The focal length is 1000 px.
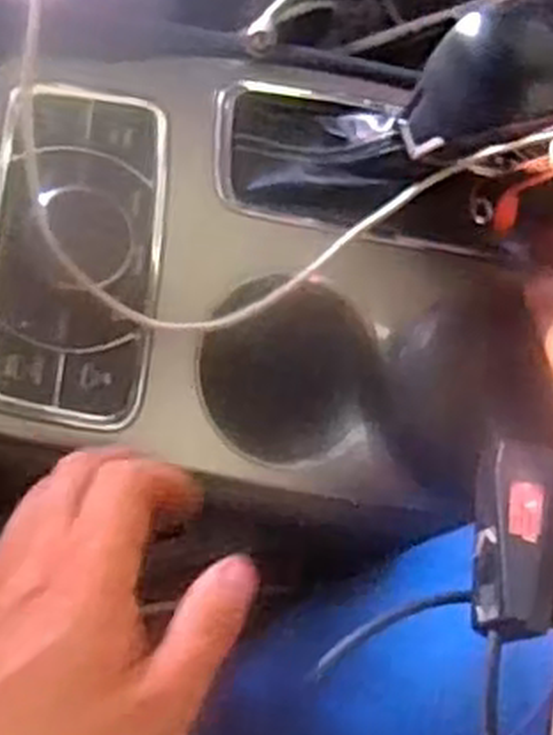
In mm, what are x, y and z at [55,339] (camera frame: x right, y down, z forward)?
(-91, -12, 424)

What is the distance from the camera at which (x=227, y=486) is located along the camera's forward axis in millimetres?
457

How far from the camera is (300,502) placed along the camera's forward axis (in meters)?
0.470

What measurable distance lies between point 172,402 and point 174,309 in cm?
4.1

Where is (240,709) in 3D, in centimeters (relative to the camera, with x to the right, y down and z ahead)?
(-1.5, 14.9, 44.3)

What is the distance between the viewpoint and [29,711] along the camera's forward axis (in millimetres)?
314

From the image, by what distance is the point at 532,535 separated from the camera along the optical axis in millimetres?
357

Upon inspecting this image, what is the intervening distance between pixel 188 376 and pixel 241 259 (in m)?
0.059

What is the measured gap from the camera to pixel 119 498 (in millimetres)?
359

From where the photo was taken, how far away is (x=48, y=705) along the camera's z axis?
31.7 centimetres

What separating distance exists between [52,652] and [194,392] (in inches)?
6.02

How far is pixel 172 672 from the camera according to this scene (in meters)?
0.336

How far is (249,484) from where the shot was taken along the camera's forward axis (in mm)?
461

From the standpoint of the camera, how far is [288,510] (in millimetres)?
470

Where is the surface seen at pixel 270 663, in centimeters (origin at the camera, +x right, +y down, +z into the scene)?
(-0.2, 13.1, 44.9)
